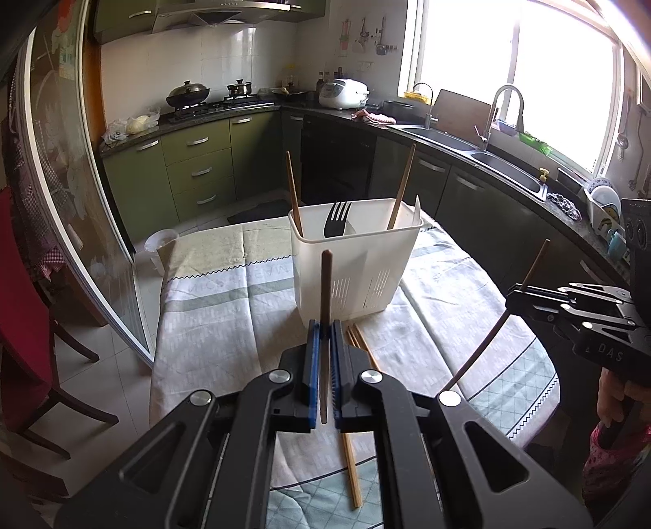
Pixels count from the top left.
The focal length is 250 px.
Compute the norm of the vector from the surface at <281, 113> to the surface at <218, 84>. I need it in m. 0.7 metres
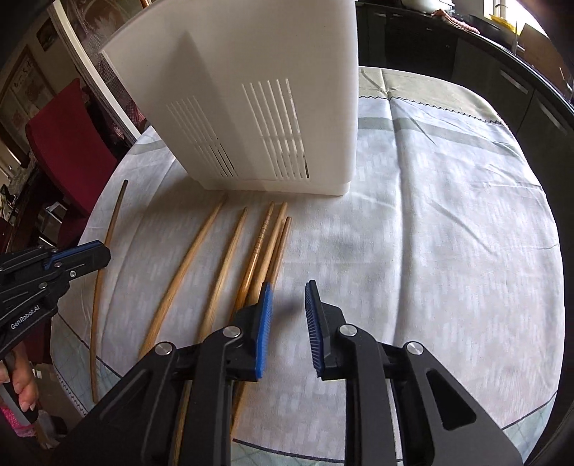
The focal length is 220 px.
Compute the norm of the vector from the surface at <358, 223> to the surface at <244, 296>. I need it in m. 0.1 metres
